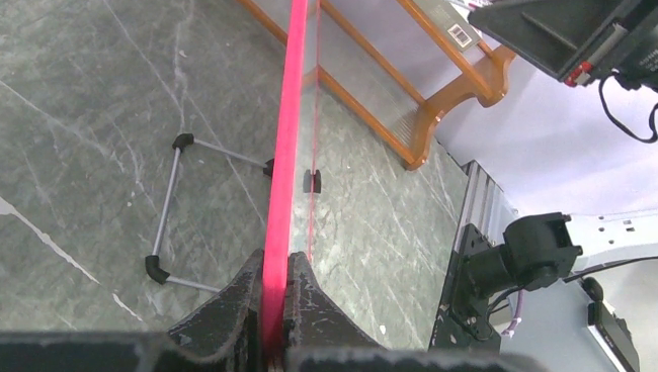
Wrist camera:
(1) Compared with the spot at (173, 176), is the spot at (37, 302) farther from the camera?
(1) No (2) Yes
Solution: (1)
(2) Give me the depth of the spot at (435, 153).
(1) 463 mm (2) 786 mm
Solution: (2)
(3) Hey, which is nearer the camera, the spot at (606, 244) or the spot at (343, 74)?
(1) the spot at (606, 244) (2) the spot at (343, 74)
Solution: (1)
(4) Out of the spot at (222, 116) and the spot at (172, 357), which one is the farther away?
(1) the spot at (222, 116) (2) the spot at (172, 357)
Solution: (1)
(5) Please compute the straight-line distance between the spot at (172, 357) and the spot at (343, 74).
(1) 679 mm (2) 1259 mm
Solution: (1)
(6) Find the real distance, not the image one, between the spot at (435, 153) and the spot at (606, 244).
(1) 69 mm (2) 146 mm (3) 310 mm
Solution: (3)
